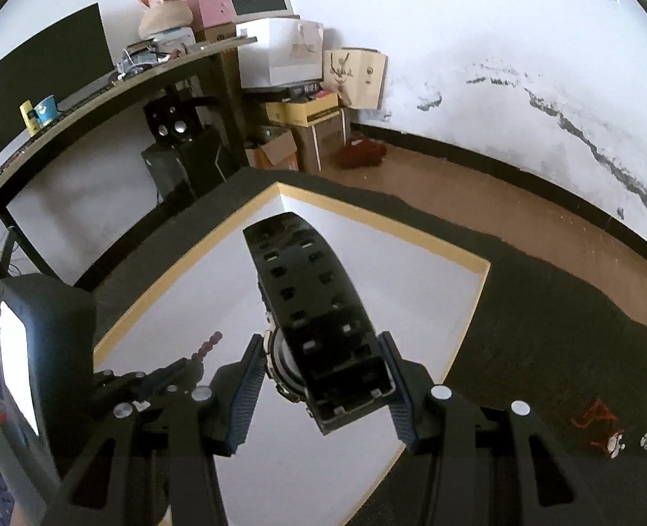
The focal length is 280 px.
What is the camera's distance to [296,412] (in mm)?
240

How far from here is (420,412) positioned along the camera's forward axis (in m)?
0.068

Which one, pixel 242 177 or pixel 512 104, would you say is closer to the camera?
pixel 242 177

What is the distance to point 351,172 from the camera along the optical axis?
1372 millimetres

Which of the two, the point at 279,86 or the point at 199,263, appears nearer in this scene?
the point at 199,263

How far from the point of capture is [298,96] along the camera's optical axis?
3.475 ft

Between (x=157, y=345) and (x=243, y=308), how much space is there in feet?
0.384

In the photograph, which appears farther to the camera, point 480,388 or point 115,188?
point 115,188

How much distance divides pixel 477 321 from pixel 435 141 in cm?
138.7

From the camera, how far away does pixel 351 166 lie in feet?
4.607

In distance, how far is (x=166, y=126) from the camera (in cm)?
85.8

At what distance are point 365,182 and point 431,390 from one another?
4.311 ft

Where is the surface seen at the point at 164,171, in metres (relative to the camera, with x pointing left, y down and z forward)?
(0.679, -0.396, 0.993)

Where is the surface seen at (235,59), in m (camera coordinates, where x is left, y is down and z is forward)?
(0.410, -0.964, 0.993)

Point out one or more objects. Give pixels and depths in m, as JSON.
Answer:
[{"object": "black wristwatch", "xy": [316, 320], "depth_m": 0.072}]

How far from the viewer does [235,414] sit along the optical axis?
0.068m

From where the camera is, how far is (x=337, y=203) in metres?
0.272

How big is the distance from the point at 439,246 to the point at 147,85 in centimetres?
80.5
